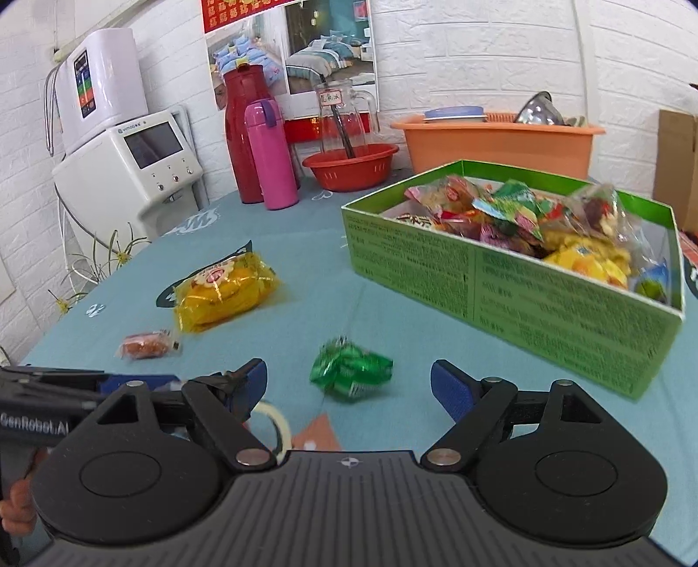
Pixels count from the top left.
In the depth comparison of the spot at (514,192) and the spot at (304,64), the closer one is the spot at (514,192).
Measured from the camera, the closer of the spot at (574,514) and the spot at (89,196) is the spot at (574,514).
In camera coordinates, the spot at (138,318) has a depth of 31.8cm.
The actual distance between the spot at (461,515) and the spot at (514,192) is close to 23.9cm.
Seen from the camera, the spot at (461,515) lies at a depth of 4.1cm.
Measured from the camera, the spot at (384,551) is 3.5cm away.
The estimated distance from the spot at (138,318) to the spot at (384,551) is 37.9cm.
